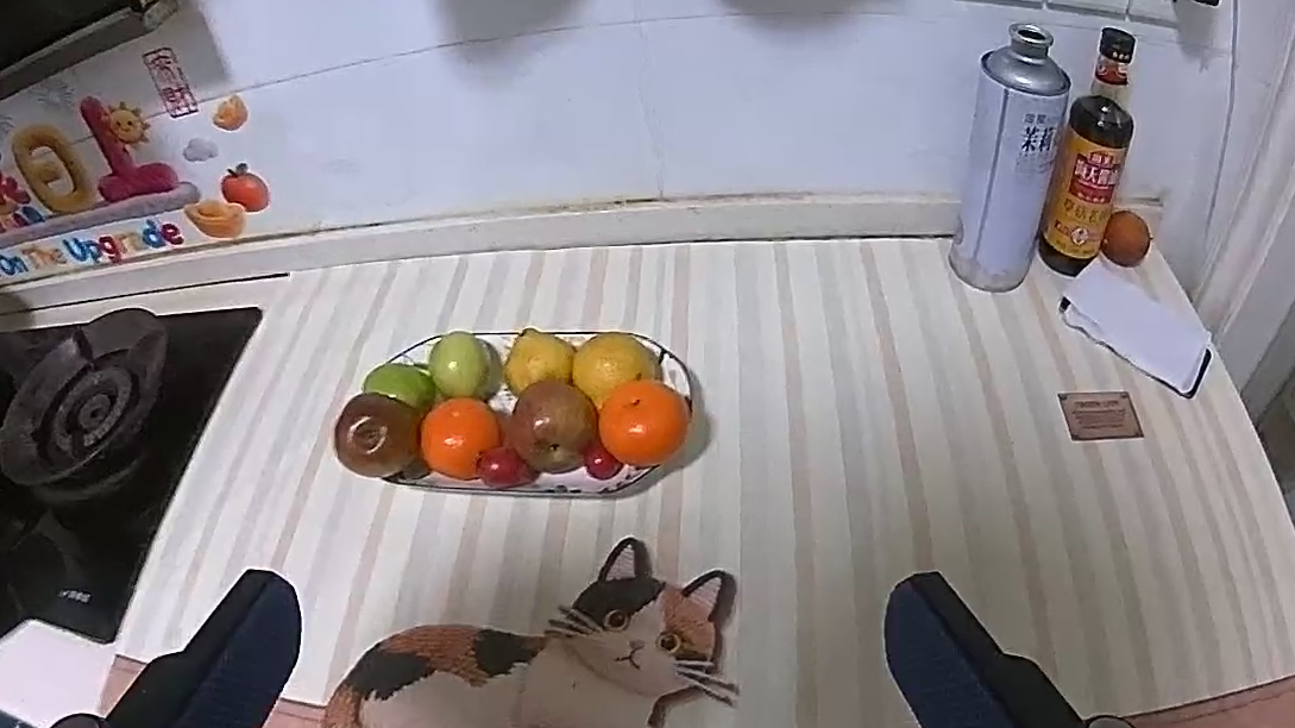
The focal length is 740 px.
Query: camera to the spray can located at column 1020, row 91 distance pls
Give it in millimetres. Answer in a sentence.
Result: In this image, the depth of the spray can located at column 1020, row 91 is roughly 472 mm.
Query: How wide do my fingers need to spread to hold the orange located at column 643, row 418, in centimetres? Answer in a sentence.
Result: The orange located at column 643, row 418 has a width of 6.2 cm.
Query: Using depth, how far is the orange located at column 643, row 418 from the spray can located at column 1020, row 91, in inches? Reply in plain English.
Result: Straight-line distance, the orange located at column 643, row 418 to the spray can located at column 1020, row 91: 15.4 in.
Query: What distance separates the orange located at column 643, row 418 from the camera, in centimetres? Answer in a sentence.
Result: The depth of the orange located at column 643, row 418 is 49.7 cm.
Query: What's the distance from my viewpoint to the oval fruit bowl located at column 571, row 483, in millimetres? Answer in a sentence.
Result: The camera is separated from the oval fruit bowl located at column 571, row 483 by 536 mm.
